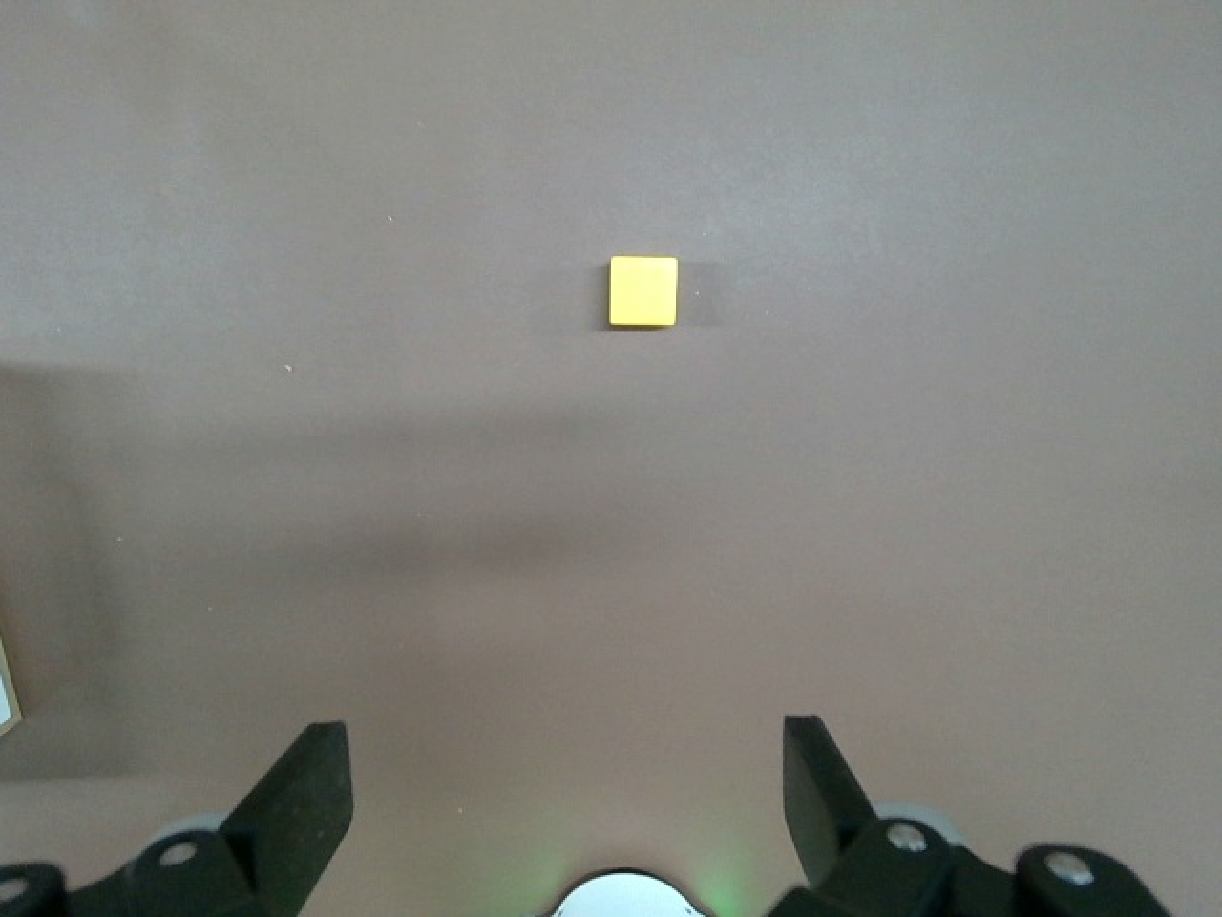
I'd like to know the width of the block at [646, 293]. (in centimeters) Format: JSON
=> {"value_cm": 5.3}
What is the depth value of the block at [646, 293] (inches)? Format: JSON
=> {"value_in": 21.9}
